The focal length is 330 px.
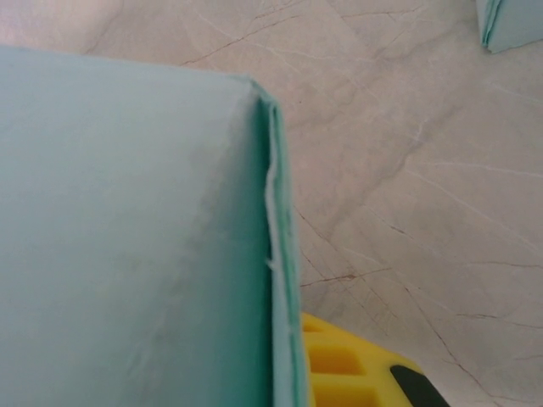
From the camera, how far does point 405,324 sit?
113 millimetres

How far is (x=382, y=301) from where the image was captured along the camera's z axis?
11.7cm

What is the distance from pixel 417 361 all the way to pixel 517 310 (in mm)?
35

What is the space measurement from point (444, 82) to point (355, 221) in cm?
5.8

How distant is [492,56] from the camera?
0.111m

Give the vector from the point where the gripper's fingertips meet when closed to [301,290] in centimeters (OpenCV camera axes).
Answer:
(1.2, -0.2, 3.6)

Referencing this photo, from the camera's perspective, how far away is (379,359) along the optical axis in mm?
65

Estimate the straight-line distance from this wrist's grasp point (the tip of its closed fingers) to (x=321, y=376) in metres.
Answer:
0.035

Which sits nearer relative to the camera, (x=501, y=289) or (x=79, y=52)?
(x=501, y=289)

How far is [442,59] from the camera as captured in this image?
0.117m

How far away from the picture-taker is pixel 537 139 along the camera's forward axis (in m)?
0.104

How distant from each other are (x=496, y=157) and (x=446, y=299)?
0.049m

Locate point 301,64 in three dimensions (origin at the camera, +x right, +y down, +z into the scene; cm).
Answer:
(1.4, -5.8, 13.8)

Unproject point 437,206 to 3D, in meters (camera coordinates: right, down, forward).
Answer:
(0.058, 0.001, 0.113)

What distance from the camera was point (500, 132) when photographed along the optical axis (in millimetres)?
108

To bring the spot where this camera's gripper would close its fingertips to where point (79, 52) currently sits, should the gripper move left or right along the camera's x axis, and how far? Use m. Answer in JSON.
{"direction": "left", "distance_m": 0.112}

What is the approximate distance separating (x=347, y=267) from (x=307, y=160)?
44mm

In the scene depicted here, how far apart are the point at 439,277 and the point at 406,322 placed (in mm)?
19

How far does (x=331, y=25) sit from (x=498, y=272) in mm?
109

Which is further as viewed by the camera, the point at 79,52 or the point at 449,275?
the point at 79,52

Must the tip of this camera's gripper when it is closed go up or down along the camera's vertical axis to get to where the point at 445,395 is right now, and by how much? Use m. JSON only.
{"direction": "down", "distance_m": 0.027}

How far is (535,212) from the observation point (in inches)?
4.02

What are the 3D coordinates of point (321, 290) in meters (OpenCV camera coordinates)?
(0.021, 0.032, 0.126)

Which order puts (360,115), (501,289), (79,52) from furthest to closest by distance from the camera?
1. (79,52)
2. (360,115)
3. (501,289)

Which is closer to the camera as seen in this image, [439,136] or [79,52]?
[439,136]

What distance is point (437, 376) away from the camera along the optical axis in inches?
4.26

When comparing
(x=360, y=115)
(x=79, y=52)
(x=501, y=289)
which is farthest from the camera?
(x=79, y=52)
